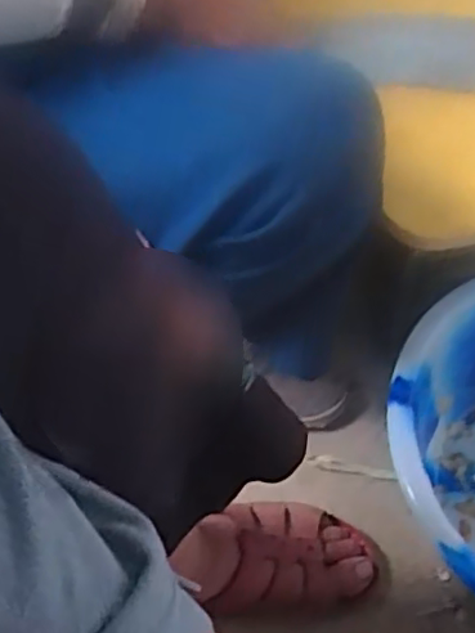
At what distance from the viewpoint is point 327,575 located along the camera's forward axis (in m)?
0.625

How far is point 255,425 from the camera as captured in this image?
47.2 cm

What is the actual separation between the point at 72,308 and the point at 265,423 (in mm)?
136

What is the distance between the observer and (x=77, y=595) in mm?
241

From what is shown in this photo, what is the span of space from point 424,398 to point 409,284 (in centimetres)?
12.1

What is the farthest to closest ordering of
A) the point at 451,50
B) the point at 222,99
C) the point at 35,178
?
1. the point at 451,50
2. the point at 222,99
3. the point at 35,178

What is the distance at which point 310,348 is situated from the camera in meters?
0.608

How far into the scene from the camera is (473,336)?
2.378ft

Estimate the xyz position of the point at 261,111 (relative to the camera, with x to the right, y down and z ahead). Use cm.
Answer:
(1.4, -10.8, 42.8)

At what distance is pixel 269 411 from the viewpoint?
0.465 meters

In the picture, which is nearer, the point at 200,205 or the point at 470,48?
the point at 200,205

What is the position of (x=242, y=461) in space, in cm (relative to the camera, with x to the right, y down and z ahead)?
(0.3, 9.2, 48.6)

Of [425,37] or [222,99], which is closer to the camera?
[222,99]

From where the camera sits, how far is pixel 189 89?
0.453 metres

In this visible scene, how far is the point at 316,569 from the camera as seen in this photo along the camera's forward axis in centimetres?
62.1

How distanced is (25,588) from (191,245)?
27.1 centimetres

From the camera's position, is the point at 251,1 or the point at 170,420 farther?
the point at 251,1

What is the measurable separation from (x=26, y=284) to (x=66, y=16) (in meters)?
0.177

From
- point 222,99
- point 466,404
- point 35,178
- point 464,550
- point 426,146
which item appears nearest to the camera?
point 35,178

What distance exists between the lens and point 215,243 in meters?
0.462

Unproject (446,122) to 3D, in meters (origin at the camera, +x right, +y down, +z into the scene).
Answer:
(0.158, -0.145, 0.593)

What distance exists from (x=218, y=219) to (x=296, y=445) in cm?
14.6

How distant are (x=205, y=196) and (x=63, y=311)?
4.21 inches
